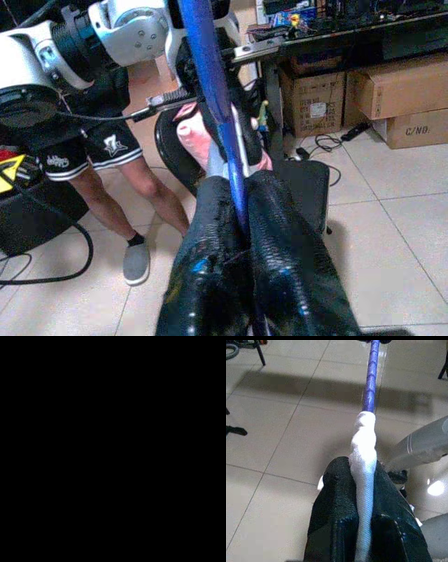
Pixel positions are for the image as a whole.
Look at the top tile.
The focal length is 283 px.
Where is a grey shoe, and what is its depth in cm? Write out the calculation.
Location: (136, 260)
Opposite edges: (136, 245), (136, 285)
Span in the image = 285 − 245 = 40 px
Actual span ≈ 16.9 cm
Depth = focal length × actual span ÷ span in the image = 283 × 16.9 ÷ 40 = 119.6 cm
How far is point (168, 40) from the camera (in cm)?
21.8
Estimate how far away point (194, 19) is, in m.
0.066
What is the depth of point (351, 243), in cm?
105.3
